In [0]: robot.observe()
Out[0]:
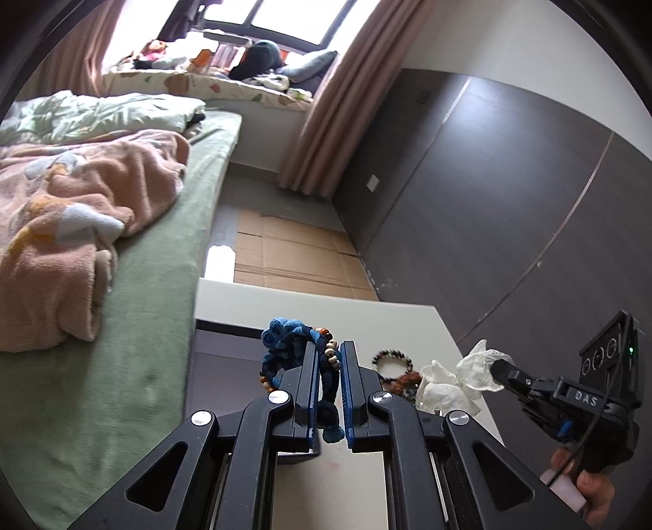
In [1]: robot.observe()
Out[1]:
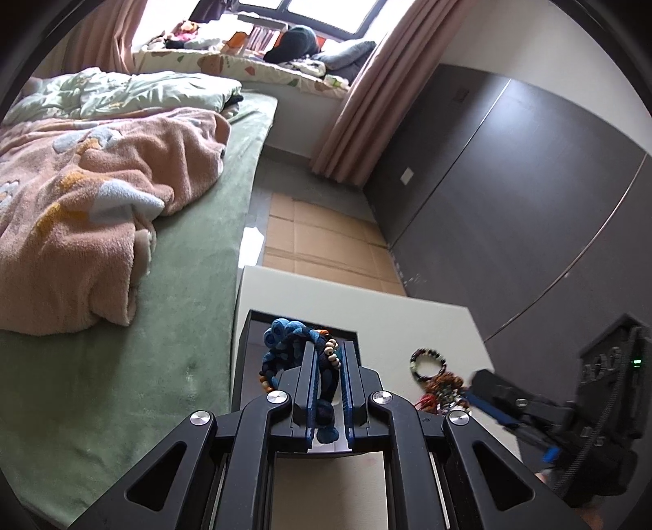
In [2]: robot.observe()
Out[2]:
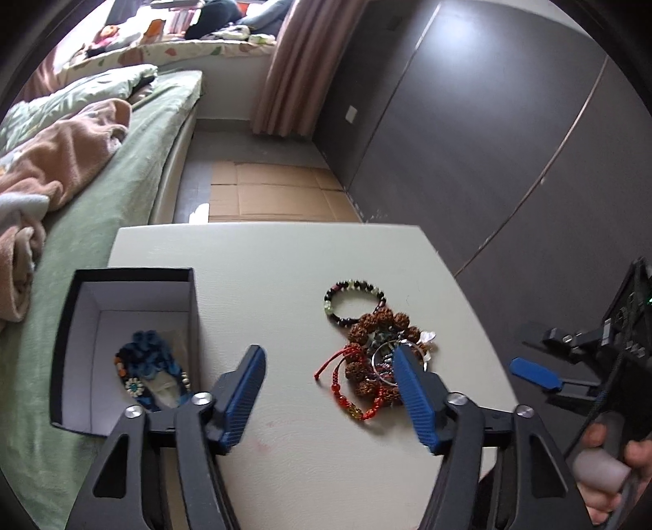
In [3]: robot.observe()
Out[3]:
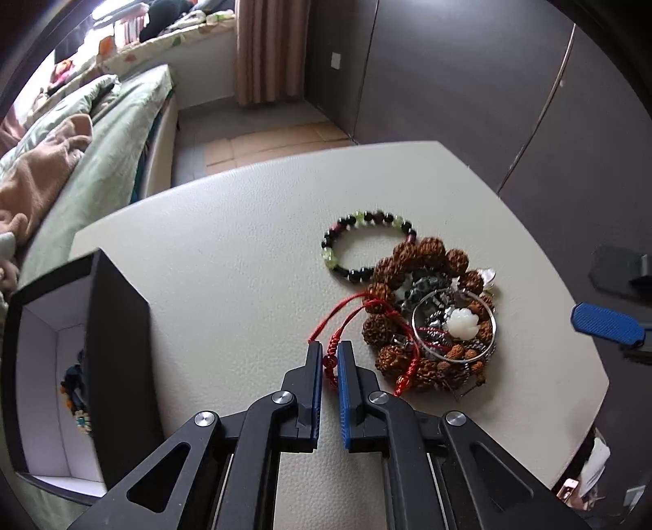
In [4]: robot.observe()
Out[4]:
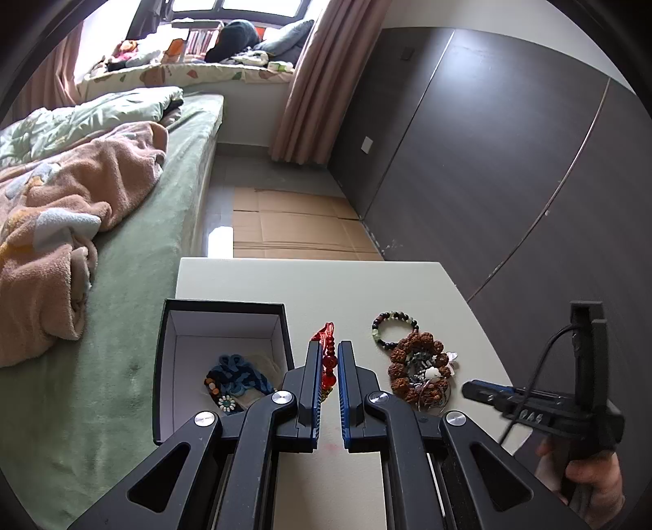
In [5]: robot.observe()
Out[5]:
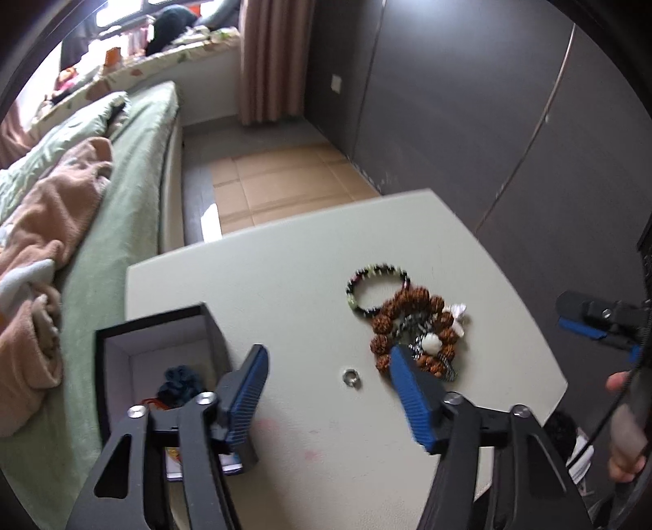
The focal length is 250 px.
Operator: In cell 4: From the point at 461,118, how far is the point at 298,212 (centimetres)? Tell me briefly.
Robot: 88.6 cm
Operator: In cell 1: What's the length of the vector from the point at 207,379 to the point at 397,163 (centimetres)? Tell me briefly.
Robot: I'd say 160.2 cm.
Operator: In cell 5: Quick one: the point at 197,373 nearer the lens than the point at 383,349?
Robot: yep
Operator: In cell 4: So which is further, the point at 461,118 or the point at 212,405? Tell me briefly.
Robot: I think the point at 461,118.
